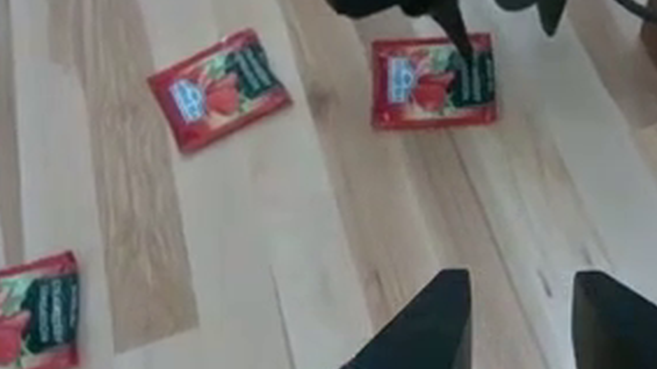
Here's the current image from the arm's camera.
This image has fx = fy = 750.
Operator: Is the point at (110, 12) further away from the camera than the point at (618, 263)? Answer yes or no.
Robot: yes
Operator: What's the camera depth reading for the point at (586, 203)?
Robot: 40.6 centimetres
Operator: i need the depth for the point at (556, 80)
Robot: 44.8 centimetres
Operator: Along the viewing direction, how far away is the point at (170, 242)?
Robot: 44.6 centimetres
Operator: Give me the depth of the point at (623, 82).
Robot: 43.8 centimetres
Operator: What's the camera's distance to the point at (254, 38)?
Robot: 50.2 centimetres
